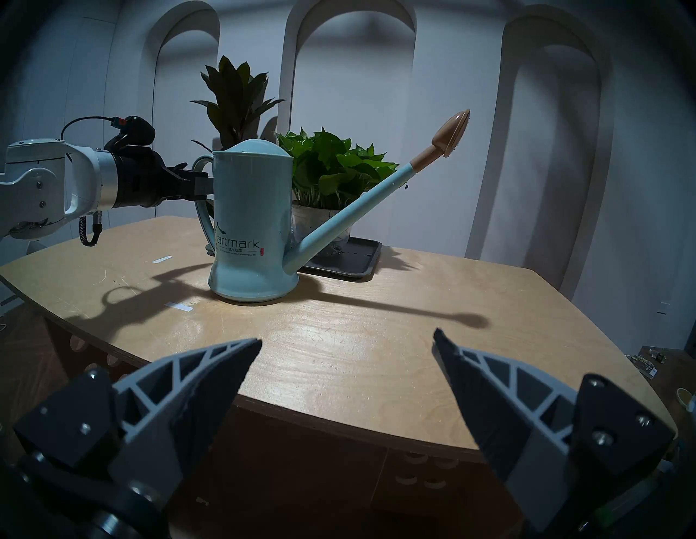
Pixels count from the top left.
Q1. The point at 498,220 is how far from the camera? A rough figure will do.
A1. 177 cm.

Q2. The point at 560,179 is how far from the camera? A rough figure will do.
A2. 160 cm.

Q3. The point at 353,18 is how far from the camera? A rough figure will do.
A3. 154 cm.

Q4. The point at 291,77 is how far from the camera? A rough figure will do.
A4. 172 cm.

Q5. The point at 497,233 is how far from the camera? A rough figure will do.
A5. 179 cm.

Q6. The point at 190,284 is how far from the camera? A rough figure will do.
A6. 43 cm.

